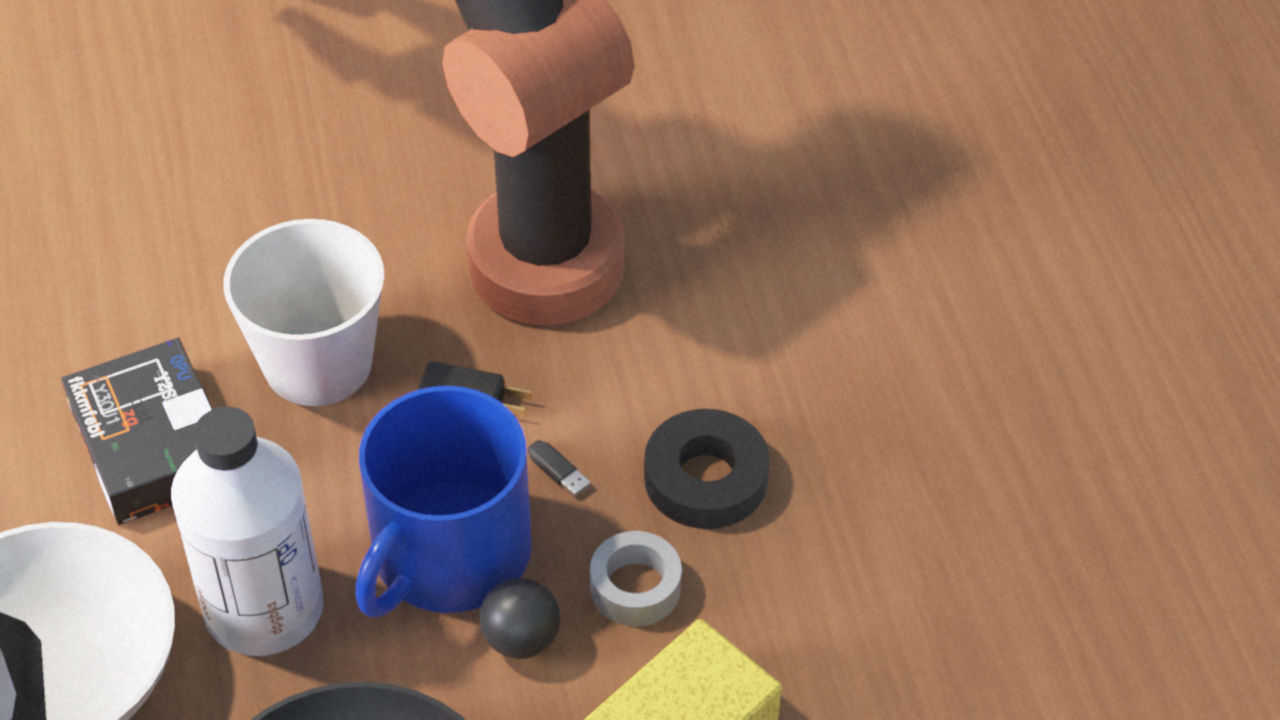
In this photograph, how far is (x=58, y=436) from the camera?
1.29 meters

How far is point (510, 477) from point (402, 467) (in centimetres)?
6.0

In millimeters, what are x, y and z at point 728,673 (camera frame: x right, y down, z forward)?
(45, 160, 1151)

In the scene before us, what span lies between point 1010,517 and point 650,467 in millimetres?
204

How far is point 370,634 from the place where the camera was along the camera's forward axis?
1.21m

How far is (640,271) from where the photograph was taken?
1377 millimetres

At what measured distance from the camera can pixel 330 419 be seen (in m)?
1.30

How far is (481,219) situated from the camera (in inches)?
53.38

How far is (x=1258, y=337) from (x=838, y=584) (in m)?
0.32

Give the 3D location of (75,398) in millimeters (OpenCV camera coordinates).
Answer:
(-320, 22, 1275)

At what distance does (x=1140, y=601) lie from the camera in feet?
4.03

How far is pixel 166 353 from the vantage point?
4.253ft

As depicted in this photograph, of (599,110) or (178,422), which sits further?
(599,110)

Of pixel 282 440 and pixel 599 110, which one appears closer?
pixel 282 440

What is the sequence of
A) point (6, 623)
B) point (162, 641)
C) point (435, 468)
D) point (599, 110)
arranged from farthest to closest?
point (599, 110), point (435, 468), point (162, 641), point (6, 623)

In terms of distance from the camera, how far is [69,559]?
120.9cm

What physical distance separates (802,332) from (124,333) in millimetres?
405
